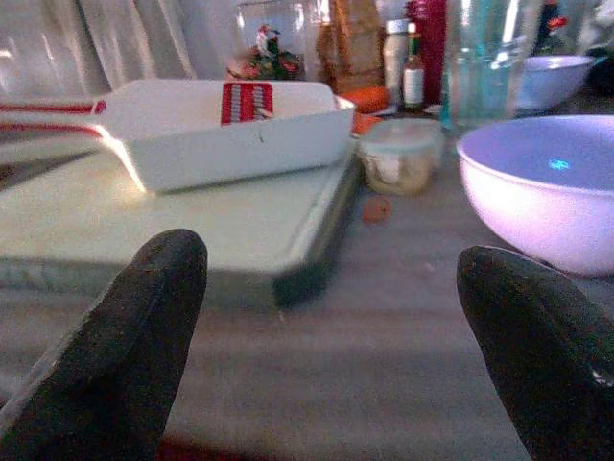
1. Depth to the surface at (597, 319), please. [mm] Reply in plain English.
The estimated depth of the surface at (597, 319) from the camera is 63 mm.
2. Depth to the surface at (340, 249), please. [mm] Reply in plain English.
The estimated depth of the surface at (340, 249) from the camera is 253 mm.
3. Depth to the surface at (203, 430), please. [mm] Reply in plain English.
The estimated depth of the surface at (203, 430) from the camera is 156 mm.
